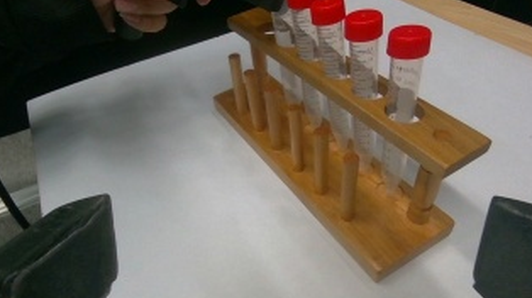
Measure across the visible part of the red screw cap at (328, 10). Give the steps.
Actual size ≈ 2.0 cm
Opposite edges: (310, 10), (344, 10)
Size in the image = 344 - 310 = 34 px
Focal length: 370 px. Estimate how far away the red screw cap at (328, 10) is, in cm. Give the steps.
Depth = focal length * actual size / size in the image = 370 * 2.0 / 34 = 21.8 cm
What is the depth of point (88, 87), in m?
0.45
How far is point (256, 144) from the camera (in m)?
0.32
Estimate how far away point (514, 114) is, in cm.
33.0
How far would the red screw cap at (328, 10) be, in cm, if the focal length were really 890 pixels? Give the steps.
Depth = focal length * actual size / size in the image = 890 * 2.0 / 34 = 52.4 cm
